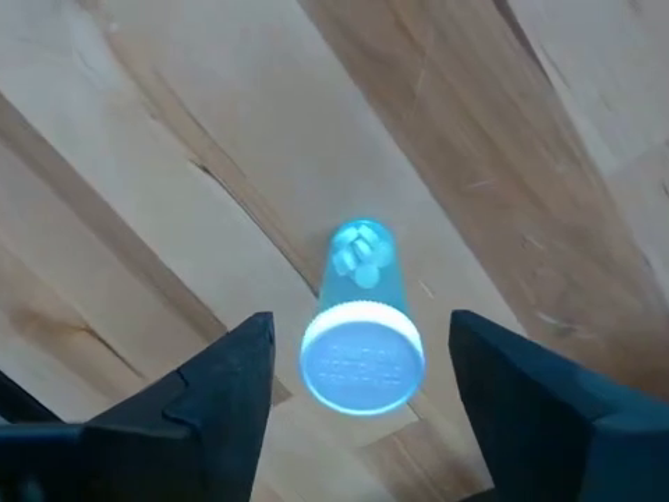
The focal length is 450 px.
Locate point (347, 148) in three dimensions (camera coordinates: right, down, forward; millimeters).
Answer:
(4, -31, 136)

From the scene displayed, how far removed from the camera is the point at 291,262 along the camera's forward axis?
6.03 inches

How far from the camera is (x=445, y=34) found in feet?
0.400

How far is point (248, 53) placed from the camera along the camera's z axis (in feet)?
0.416

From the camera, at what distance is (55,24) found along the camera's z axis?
126 mm

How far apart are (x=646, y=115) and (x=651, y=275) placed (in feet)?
0.172

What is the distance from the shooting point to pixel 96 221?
151 mm

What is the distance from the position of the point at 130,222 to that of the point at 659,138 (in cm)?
16.5

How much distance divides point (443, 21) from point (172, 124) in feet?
0.273

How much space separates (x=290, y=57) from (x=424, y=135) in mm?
44

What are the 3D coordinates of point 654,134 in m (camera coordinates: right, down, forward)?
(0.091, -0.033, 0.129)

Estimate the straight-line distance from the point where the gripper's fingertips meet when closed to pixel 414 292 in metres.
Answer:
0.050

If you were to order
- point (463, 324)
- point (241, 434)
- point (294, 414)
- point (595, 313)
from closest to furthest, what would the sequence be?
point (241, 434)
point (463, 324)
point (595, 313)
point (294, 414)

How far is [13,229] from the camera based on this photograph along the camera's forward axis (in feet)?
0.508

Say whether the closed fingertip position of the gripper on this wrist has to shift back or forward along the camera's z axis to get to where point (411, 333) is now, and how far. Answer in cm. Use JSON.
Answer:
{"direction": "back", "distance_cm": 2.0}

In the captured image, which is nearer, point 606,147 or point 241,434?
point 241,434

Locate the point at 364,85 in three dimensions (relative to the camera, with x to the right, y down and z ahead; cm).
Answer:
(0.9, -4.7, 12.9)

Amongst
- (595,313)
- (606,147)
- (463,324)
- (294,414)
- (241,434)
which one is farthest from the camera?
(294,414)

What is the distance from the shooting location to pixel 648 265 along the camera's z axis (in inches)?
5.72

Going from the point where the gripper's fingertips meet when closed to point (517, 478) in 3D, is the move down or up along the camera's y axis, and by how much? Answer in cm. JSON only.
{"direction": "down", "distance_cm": 2.1}

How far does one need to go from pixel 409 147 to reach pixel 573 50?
5.0 cm

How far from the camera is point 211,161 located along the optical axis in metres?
0.140

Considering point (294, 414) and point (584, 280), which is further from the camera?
point (294, 414)

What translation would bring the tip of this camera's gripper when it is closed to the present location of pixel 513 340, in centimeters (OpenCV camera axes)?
(2.6, -0.1, -2.1)

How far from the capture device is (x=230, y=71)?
12.9 cm

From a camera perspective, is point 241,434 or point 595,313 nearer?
point 241,434

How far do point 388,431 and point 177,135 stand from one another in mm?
136
